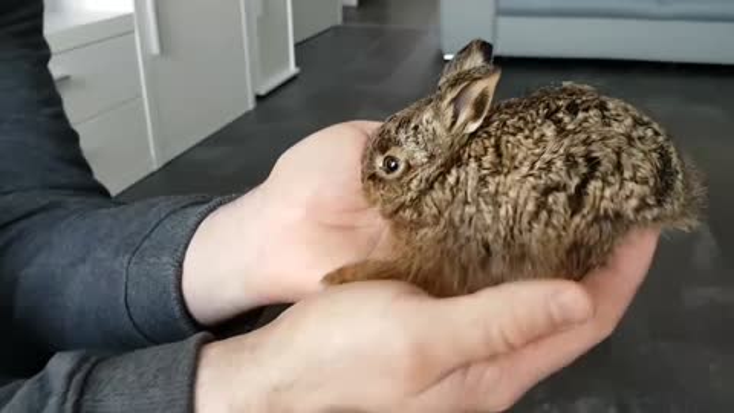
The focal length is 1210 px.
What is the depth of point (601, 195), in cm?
54.8
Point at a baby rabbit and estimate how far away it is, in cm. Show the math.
Location: (517, 184)
Endpoints: (367, 199), (688, 165)
Apparent size = √((688 − 367)² + (199 − 165)²) = 323 px
Physical size ≈ 15.0 cm
Distance = focal length × physical size ÷ apparent size = 1210 × 15.0 ÷ 323 = 56.2 cm
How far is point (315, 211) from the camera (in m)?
0.672
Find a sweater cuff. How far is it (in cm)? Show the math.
Location: (165, 274)
Endpoints: (147, 338), (187, 204)
Apparent size = √((187 − 147)² + (338 − 204)²) = 140 px
Physical size ≈ 7.4 cm
Distance = focal length × physical size ÷ apparent size = 1210 × 7.4 ÷ 140 = 64.0 cm
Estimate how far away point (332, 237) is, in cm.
66.7
